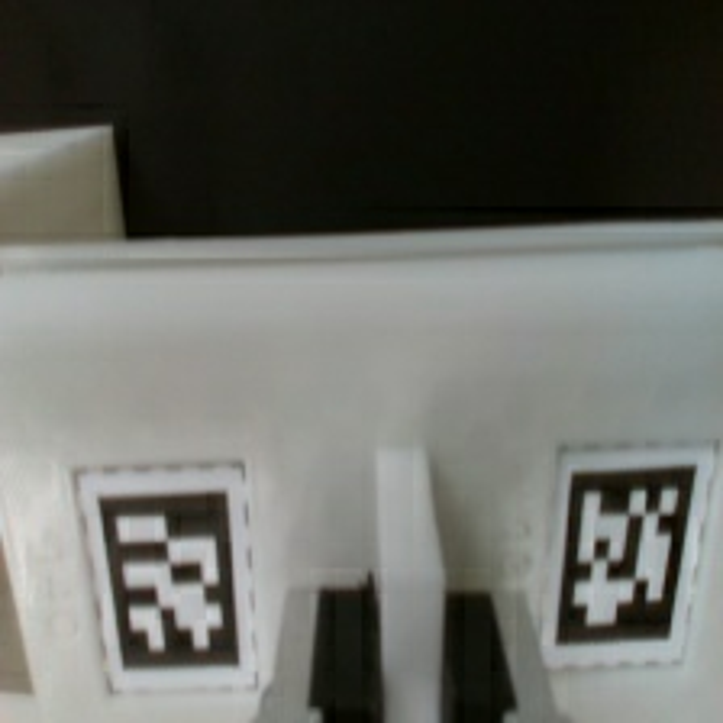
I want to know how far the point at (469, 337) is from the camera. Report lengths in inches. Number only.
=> 4.0
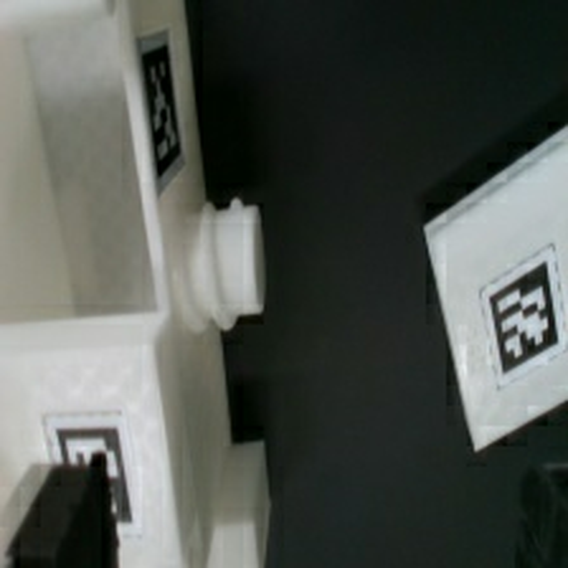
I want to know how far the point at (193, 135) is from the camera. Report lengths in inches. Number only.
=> 5.9
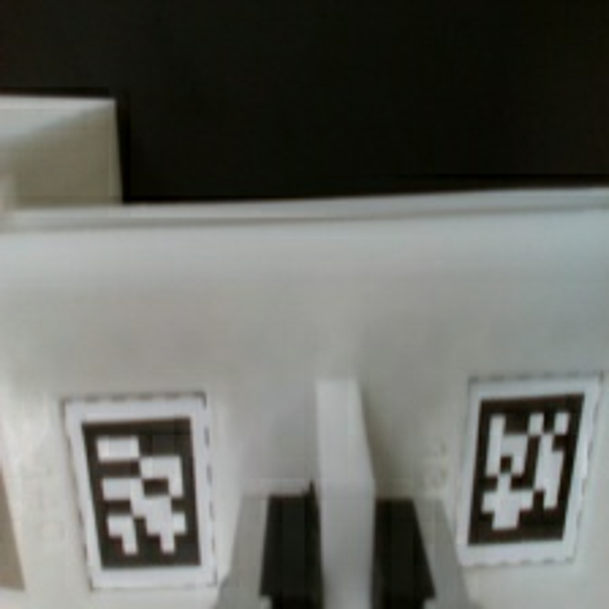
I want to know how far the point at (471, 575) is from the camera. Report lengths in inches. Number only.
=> 4.8
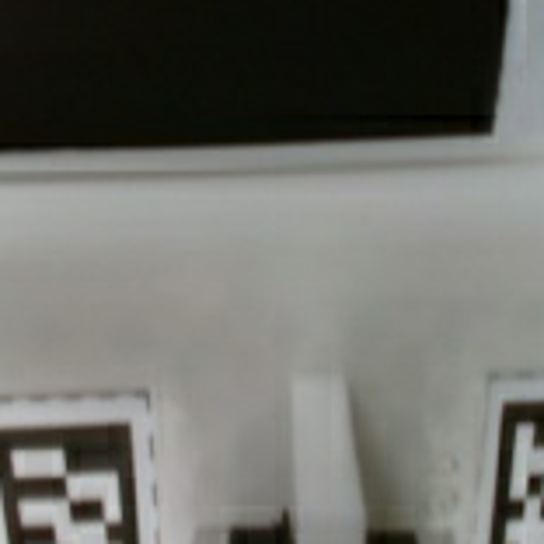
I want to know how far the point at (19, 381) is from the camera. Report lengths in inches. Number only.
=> 4.2
